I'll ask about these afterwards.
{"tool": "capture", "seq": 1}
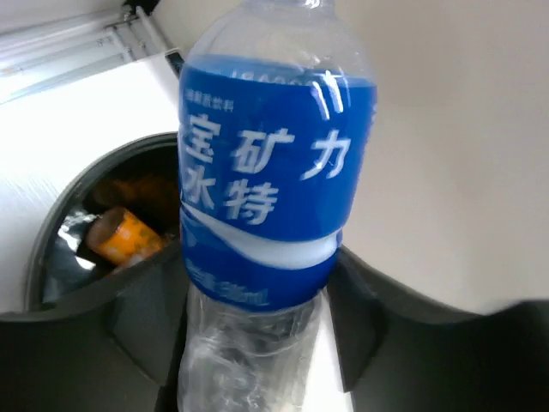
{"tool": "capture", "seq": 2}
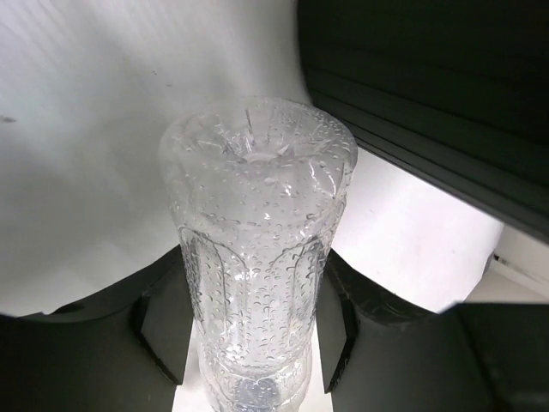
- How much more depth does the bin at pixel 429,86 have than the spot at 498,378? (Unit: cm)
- Roughly 9.1 centimeters.
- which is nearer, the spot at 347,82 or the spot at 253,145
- The spot at 253,145.
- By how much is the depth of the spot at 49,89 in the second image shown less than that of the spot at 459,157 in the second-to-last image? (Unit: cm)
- 32.2 centimeters.
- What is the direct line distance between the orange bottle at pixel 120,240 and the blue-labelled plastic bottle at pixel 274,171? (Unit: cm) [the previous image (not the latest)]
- Roughly 38.1 centimeters.
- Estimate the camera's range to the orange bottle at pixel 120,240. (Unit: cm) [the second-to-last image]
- Roughly 41.5 centimeters.
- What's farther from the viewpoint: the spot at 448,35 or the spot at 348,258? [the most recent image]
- The spot at 348,258.
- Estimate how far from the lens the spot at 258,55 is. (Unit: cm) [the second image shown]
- Roughly 16.6 centimeters.
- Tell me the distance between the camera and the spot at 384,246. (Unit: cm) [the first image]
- Roughly 60.9 centimeters.
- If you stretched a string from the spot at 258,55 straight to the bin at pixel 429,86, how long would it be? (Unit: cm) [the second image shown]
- Roughly 8.4 centimeters.
